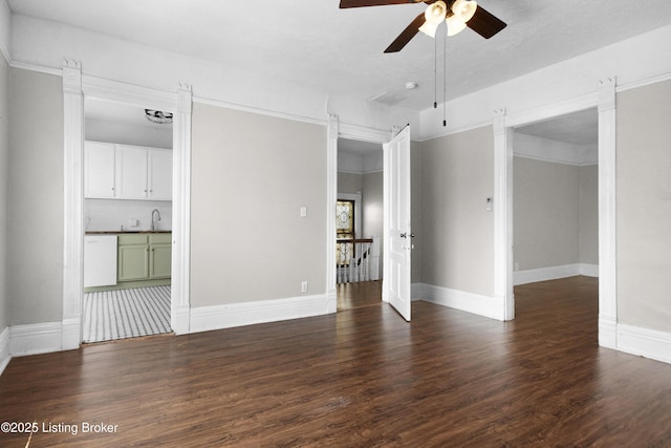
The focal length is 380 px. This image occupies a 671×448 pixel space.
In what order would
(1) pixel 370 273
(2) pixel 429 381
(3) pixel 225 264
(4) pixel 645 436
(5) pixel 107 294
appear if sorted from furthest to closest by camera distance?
1. (1) pixel 370 273
2. (5) pixel 107 294
3. (3) pixel 225 264
4. (2) pixel 429 381
5. (4) pixel 645 436

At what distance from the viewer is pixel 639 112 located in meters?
3.42

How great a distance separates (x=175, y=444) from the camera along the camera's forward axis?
77.4 inches

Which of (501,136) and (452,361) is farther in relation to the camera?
(501,136)

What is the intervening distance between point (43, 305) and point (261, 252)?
2079 millimetres

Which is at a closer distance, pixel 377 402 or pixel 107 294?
pixel 377 402

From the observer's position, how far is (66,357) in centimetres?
322

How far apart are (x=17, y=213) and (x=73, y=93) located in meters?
1.17

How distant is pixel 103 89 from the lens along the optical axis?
11.7 ft

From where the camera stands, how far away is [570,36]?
3.45 meters

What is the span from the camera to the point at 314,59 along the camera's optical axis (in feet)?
13.1

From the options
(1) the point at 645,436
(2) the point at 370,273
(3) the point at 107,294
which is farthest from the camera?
(2) the point at 370,273

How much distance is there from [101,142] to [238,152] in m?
3.98

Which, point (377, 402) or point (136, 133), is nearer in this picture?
point (377, 402)

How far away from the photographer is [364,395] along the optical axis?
8.34 ft

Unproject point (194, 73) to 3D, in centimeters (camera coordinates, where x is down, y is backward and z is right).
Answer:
(-161, -404, -152)

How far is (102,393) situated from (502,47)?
4484 millimetres

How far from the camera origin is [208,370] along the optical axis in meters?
2.98

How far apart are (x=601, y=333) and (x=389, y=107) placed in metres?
3.77

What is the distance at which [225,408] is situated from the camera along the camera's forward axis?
2.36m

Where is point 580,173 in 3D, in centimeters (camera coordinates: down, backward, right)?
(-112, -835, 545)

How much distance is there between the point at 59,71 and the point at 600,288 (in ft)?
18.0

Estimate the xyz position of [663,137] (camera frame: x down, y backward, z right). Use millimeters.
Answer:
(-751, -3275, 2861)
